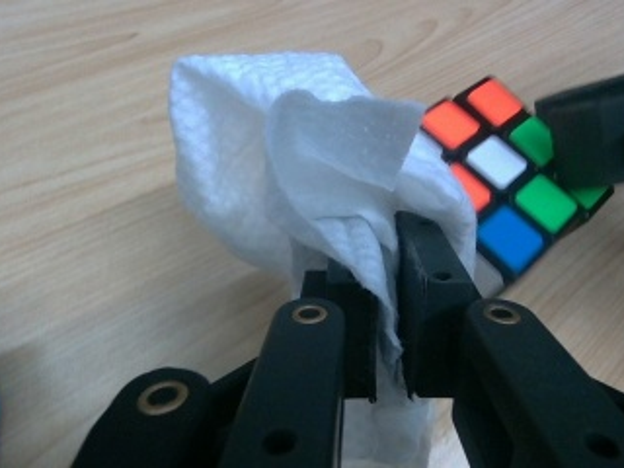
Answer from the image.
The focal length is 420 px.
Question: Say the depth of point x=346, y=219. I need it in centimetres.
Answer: about 8.3 centimetres

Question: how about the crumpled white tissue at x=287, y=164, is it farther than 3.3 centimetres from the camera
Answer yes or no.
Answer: yes

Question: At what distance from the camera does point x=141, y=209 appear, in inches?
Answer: about 6.6 inches

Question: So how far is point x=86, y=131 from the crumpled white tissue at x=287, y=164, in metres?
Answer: about 0.142 metres

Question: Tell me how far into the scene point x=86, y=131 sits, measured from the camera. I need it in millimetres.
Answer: about 183 millimetres

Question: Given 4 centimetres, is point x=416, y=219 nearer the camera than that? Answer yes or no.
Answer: no

